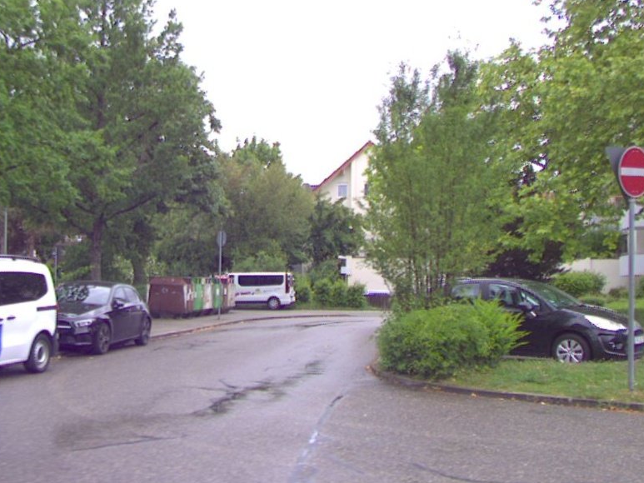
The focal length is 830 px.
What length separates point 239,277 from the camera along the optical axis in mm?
44480

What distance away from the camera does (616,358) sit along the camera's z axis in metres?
14.2

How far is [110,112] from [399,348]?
19215mm

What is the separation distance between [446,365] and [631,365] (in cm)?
269

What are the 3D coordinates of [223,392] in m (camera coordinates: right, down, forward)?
(-1.27, 1.89, 10.68)

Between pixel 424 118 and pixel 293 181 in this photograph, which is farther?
pixel 293 181

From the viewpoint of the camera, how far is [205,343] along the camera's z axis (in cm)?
1857

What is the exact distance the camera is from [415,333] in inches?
486

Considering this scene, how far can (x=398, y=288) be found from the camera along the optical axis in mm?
14165

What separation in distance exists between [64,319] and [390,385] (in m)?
7.01

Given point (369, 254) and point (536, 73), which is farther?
point (536, 73)

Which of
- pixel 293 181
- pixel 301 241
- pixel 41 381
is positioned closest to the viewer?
pixel 41 381

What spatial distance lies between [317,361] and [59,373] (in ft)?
16.6

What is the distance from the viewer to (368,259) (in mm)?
13965

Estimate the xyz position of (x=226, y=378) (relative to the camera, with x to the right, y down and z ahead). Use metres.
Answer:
(-1.40, 1.94, 12.08)

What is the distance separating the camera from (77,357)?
48.9 ft

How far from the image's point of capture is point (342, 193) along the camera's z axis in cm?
7377

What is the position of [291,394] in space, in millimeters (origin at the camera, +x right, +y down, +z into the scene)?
(-407, 1891, 10743)

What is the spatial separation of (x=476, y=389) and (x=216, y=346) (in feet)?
25.7

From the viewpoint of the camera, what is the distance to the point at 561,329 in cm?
1501

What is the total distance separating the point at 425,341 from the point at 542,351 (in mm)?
3605

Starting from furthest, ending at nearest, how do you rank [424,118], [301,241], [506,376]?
[301,241] > [424,118] > [506,376]

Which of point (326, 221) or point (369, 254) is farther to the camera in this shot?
point (326, 221)
